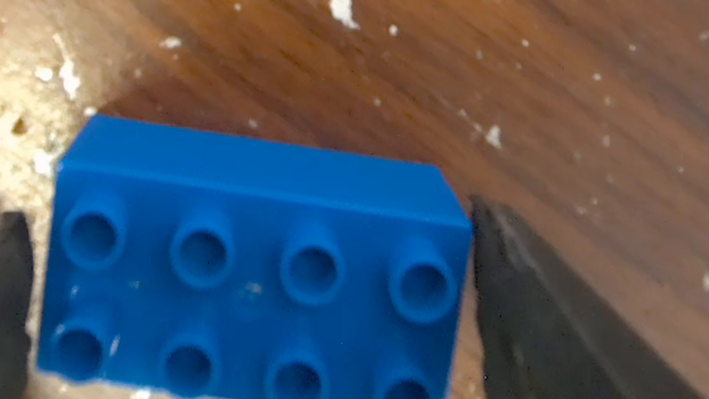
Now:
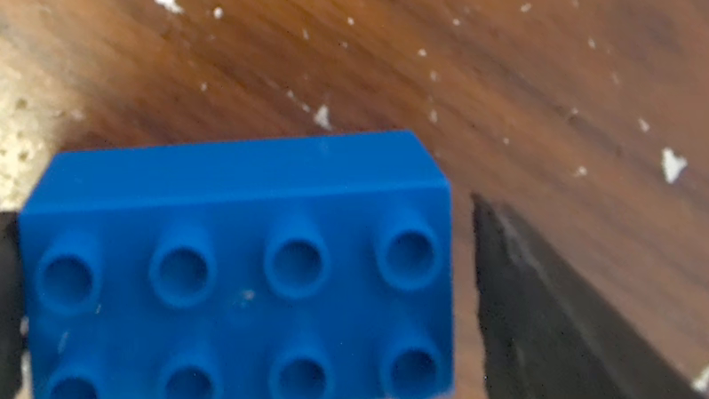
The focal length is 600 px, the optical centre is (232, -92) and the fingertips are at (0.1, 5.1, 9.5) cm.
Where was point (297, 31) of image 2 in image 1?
[471, 51]
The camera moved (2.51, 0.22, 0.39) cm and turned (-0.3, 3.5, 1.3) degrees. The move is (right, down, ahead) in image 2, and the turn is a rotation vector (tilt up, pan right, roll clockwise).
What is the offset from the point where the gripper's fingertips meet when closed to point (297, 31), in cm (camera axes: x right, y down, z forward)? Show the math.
Same point in image 1: (471, 51)
Lens distortion: small
Without the rotation = (471, 51) rotated by (0.3, -3.5, -1.3) degrees = (432, 40)
Disparity in x = 432 − 297 = 135 px
Pixels from centre = 432 − 232 = 200 px
Depth = (focal length × move right − pixels from centre × move ahead) ÷ disparity = (600 × 2.51 − 200 × 0.39) ÷ 135 = (1506 − 78) ÷ 135 = 1428 ÷ 135 = 10.6 cm
Right of the camera ≈ 1.1 cm
Down from the camera ≈ 2.0 cm
Offset = (right, down, depth) − fingertips = (1.1, 2.0, 10.6) − (0.1, 5.1, 9.5) = (1.0, -3.1, 1.1) cm
Between the fingers? no
